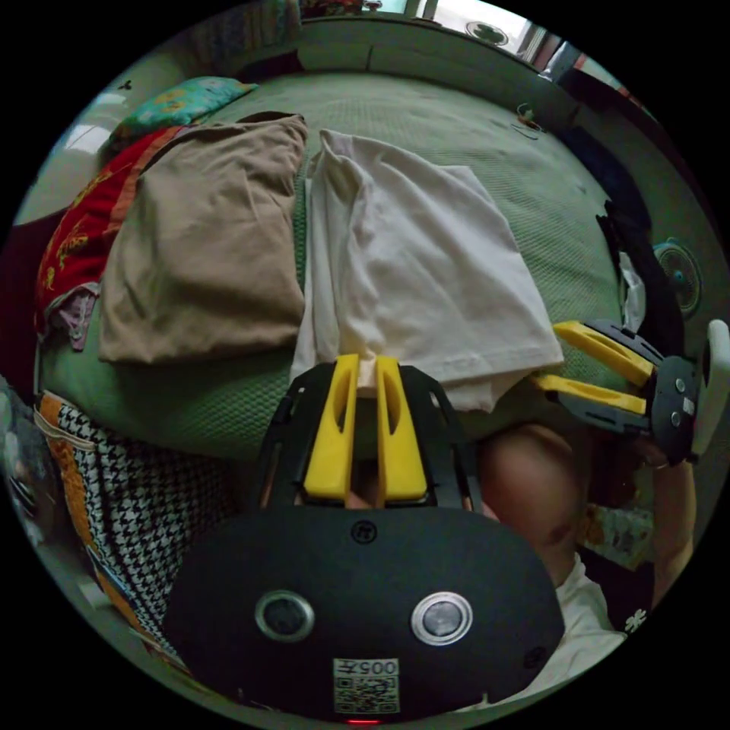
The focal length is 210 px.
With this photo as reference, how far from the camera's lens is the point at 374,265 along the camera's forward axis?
7.52 inches

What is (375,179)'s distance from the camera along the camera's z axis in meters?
0.199

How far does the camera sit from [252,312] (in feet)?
0.568

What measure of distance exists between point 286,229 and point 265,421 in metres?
0.198

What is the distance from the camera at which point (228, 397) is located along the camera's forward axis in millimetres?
195

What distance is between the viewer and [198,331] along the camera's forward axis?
0.521 feet

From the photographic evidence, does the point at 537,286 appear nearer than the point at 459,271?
No

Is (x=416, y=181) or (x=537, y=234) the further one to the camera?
(x=537, y=234)

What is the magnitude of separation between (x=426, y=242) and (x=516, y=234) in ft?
0.590

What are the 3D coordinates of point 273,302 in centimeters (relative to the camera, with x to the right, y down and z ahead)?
(-8.6, -6.1, 17.6)

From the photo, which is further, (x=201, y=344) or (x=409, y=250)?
(x=409, y=250)

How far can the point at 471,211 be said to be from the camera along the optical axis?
218 millimetres

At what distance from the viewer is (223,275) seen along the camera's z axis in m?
0.156

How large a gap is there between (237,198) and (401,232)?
18.3 cm

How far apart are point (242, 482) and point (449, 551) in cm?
79.1

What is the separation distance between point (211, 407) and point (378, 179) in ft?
1.085

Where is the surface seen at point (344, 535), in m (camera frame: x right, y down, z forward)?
(-0.006, 0.043, 0.045)

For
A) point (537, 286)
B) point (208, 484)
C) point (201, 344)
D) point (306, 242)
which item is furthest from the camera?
point (208, 484)

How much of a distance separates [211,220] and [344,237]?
0.141 meters

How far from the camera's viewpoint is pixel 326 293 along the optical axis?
0.605 feet

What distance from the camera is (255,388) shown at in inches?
7.77

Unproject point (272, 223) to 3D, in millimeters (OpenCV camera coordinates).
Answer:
(-96, -146, 171)

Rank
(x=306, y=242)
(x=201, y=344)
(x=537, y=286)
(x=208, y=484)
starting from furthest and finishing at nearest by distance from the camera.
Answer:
(x=208, y=484) → (x=537, y=286) → (x=306, y=242) → (x=201, y=344)
